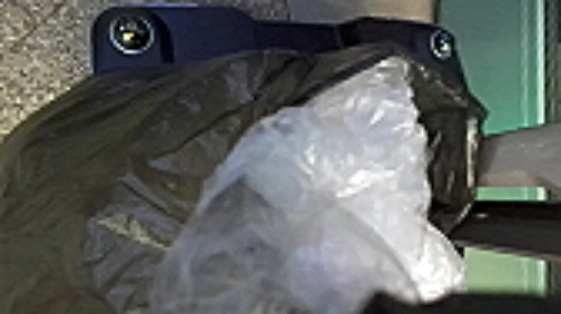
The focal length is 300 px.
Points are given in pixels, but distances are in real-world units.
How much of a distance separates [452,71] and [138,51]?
56.6cm

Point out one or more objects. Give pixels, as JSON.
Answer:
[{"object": "trash bag", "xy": [125, 168]}]

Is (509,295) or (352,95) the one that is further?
(352,95)

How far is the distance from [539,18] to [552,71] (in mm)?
131

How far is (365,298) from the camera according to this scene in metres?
0.12

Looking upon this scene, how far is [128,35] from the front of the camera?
41.1cm

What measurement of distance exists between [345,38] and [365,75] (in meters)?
0.48

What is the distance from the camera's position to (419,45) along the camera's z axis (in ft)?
1.93

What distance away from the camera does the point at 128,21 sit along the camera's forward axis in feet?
1.35

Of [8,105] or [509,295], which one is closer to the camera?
[509,295]

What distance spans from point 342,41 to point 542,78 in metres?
0.53

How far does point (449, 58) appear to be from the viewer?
0.61m

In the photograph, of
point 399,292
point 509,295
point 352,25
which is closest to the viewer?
point 509,295

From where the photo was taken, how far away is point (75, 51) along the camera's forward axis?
63.6cm

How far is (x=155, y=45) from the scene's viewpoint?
1.383 feet

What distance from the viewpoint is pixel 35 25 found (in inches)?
24.62

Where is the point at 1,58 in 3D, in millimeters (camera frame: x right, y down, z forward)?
(-565, -200, 614)

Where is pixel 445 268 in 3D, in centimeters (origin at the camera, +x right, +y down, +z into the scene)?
(8.2, 5.6, 15.1)
